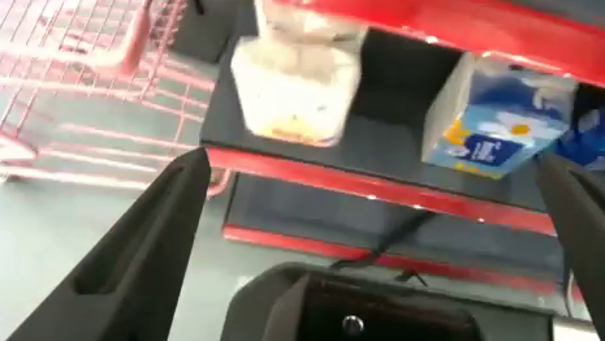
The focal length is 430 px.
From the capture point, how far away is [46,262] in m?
1.124

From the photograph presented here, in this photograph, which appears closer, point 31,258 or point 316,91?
point 316,91

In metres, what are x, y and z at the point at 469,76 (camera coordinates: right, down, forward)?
(0.207, -0.117, 0.514)

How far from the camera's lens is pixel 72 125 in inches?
49.07

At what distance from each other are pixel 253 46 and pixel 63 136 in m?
0.905

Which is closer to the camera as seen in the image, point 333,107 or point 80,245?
point 333,107

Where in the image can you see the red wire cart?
(59, 47)

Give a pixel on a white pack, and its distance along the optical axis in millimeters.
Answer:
(297, 73), 552 millimeters

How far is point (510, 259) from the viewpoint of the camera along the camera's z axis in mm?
1086

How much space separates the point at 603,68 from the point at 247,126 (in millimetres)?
518

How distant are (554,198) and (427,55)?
648 millimetres

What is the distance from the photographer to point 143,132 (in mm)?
1265

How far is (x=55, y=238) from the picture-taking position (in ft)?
3.759

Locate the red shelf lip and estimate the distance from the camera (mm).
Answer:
[449, 8], 282 mm

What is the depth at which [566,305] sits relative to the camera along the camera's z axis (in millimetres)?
1100

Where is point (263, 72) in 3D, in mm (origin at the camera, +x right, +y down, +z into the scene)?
(-49, -125, 554)

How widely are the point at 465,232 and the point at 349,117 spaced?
58.6cm

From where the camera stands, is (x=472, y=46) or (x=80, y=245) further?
(x=80, y=245)

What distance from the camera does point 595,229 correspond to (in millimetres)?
92

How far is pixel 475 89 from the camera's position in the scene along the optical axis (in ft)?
1.647
